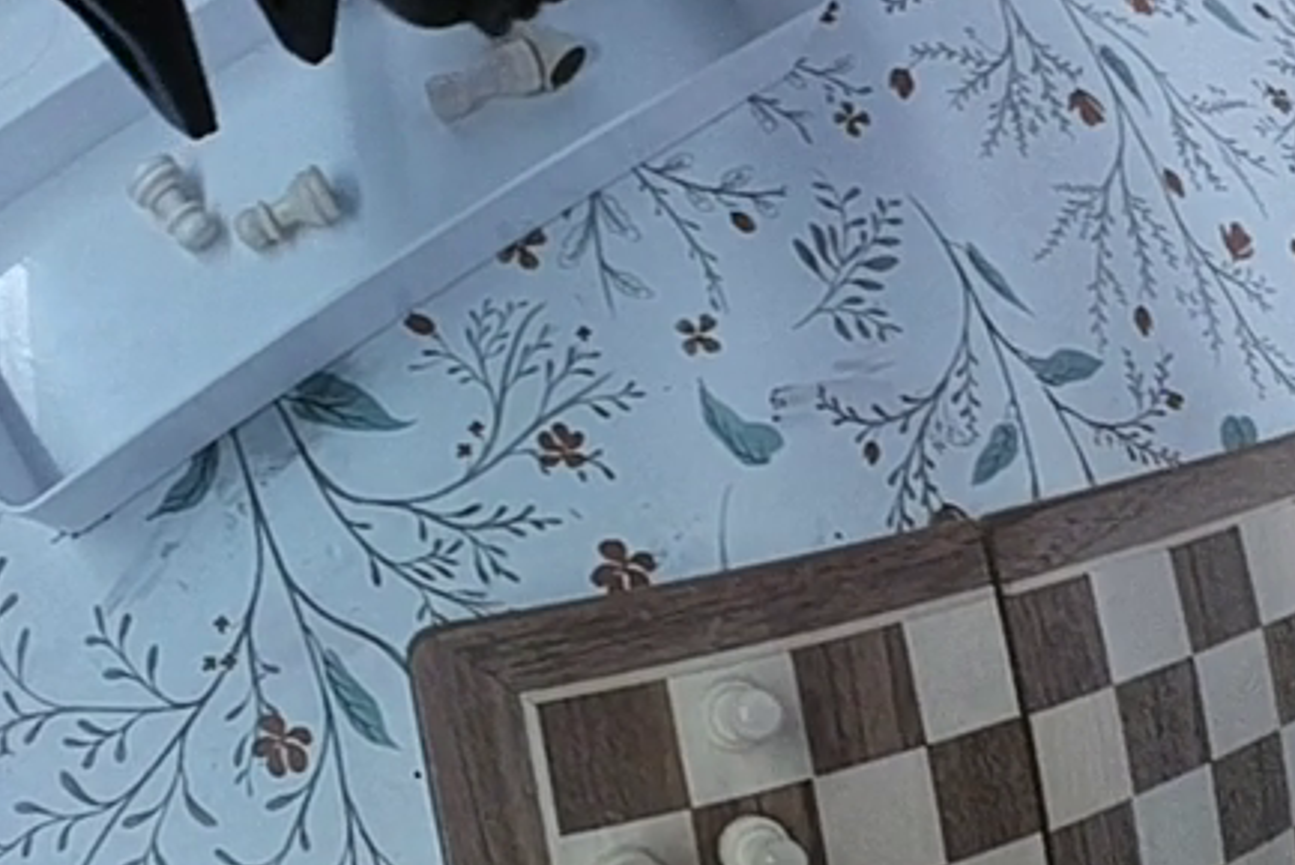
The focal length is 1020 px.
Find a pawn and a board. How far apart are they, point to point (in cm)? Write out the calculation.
Pawn: pixel (306, 208), depth ≈ 27.7 cm
Board: pixel (1078, 770), depth ≈ 22.0 cm
Offset in the image plane ≈ 24.8 cm
Depth offset = 27.7 - 22.0 = 5.7 cm
Distance = √(offset in the image plane² + depth offset²) = √(24.8² + 5.7²) = 25.4 cm
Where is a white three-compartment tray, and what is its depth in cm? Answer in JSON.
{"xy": [94, 351], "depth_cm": 26.2}
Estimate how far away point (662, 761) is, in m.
0.218
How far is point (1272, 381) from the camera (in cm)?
28.3
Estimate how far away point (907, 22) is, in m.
0.312
